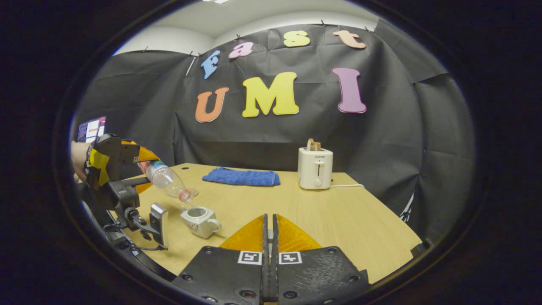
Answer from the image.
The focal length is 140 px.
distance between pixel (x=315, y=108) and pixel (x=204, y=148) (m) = 0.793
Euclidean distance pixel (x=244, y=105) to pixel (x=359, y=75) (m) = 0.719
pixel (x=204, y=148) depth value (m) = 0.893
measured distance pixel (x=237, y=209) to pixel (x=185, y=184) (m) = 0.311
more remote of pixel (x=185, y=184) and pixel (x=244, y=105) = pixel (x=244, y=105)
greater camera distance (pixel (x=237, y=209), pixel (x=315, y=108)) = pixel (x=315, y=108)
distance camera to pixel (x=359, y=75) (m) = 0.475
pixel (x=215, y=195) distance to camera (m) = 0.424
